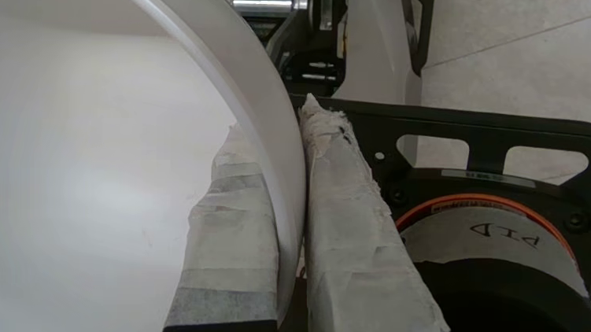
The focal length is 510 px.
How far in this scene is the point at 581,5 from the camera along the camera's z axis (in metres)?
0.996

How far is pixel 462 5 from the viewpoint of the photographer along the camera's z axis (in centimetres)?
104.7

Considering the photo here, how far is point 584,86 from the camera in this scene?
107.2 cm

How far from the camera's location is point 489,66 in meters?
1.097

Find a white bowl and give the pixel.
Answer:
[14, 134]

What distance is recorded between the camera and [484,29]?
1.061 metres
